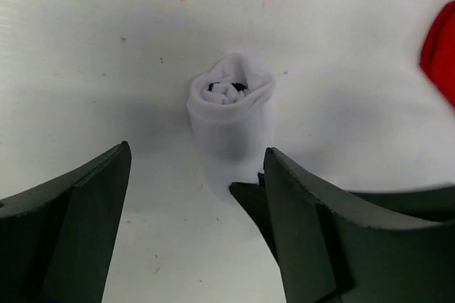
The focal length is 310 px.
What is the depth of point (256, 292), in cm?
31.2
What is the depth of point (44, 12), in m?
0.16
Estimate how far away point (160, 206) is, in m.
0.23
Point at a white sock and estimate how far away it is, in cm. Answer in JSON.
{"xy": [229, 109], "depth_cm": 17.3}
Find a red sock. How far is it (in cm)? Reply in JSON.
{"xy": [441, 60], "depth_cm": 30.1}
